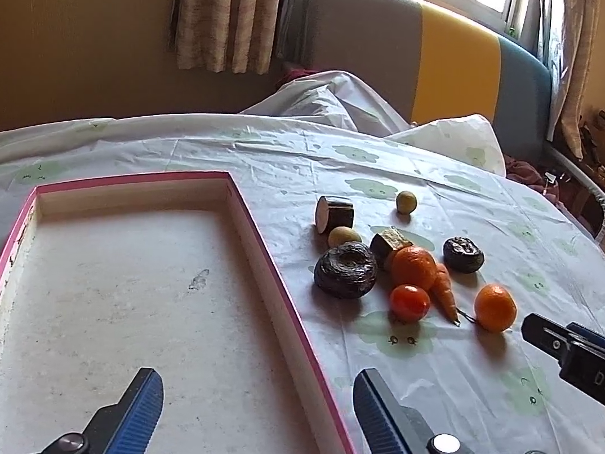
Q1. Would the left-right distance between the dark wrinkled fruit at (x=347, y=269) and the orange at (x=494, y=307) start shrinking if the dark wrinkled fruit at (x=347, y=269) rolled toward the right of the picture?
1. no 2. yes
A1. 2

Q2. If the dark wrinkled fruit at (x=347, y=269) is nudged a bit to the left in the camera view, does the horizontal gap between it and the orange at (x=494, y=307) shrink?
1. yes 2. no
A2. 2

